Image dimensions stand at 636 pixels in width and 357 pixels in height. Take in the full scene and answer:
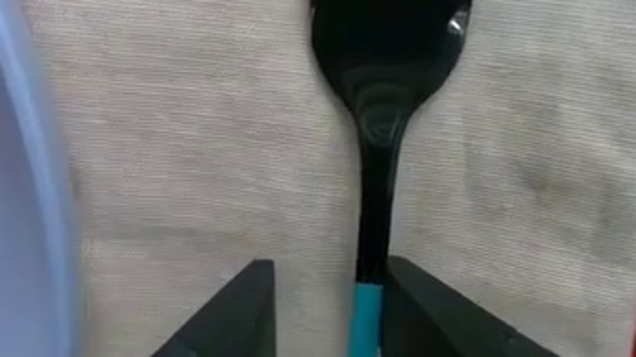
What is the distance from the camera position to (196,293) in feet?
0.38

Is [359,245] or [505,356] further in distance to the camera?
[359,245]

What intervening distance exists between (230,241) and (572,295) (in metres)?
0.06

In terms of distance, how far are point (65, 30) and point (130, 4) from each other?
13 mm

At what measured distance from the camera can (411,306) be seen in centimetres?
8.4

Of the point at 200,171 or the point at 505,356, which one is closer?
the point at 505,356

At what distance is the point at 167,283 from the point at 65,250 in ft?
0.07

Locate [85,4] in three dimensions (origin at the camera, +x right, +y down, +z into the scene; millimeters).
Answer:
(-40, -30, 101)

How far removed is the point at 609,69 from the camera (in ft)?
0.32

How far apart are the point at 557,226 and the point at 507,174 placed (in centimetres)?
1.2

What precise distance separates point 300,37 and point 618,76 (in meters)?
0.05

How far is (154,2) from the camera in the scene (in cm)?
10.1

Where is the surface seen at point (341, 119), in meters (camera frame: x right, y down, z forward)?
(0.004, -0.010, 0.104)

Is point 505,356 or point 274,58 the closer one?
point 505,356

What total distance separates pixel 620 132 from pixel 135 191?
8.4cm

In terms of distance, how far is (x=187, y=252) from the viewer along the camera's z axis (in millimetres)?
114

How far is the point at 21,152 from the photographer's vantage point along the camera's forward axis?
104 mm

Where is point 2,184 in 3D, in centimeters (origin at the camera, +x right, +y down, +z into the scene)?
(-5.9, 0.1, 10.7)

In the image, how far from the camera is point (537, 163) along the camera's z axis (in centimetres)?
10.3

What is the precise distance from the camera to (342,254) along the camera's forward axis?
0.11 metres

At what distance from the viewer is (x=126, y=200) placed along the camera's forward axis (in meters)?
0.11
